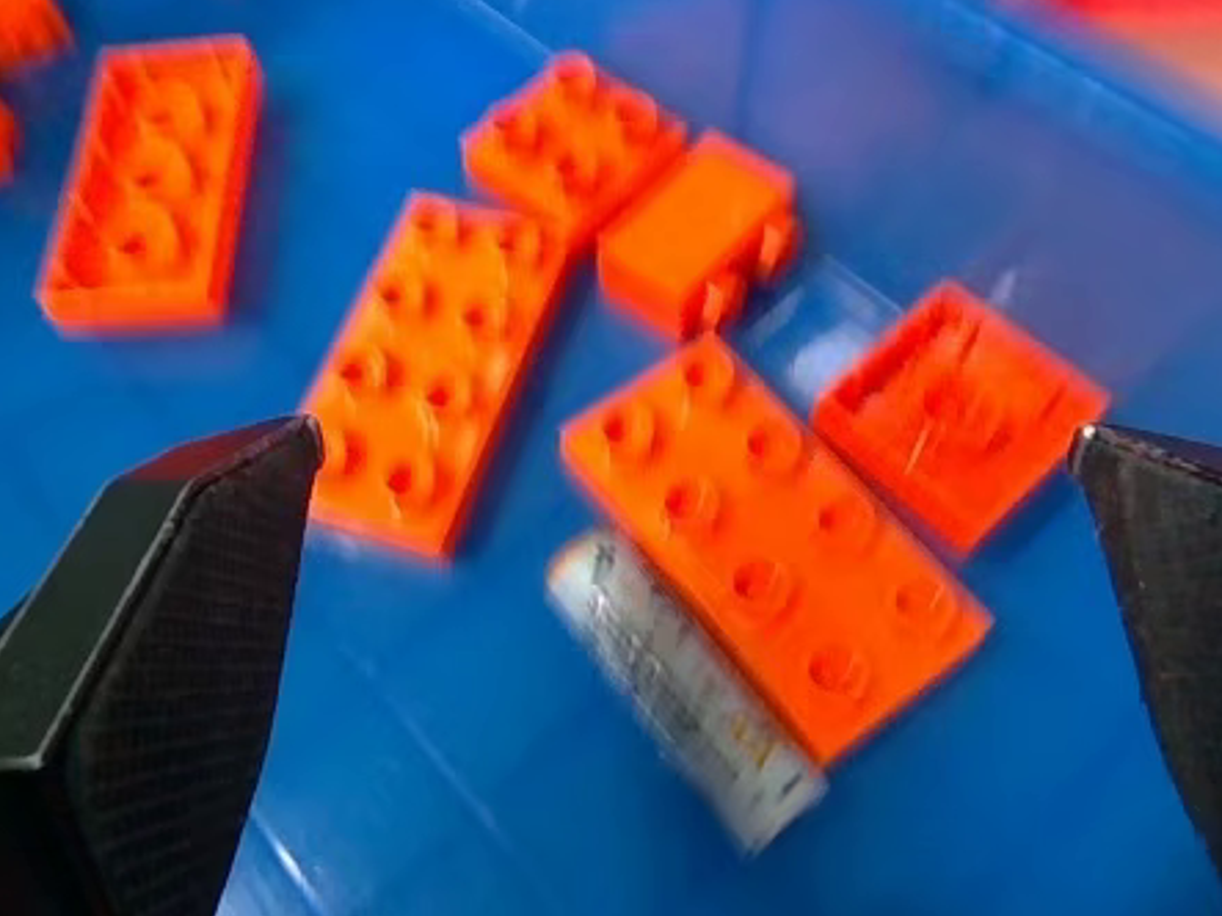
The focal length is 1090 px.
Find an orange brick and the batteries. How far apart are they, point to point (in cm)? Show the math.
Orange brick: at (770, 542), depth ≈ 15.6 cm
Batteries: at (679, 680), depth ≈ 15.2 cm
Gap in the image plane ≈ 2.3 cm
Depth gap = 15.6 − 15.2 = 0.4 cm
Distance = √(gap in the image plane² + depth gap²) = √(2.3² + 0.4²) = 2.3 cm
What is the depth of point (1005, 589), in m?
0.156
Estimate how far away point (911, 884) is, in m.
0.139
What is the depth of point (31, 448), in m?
0.189
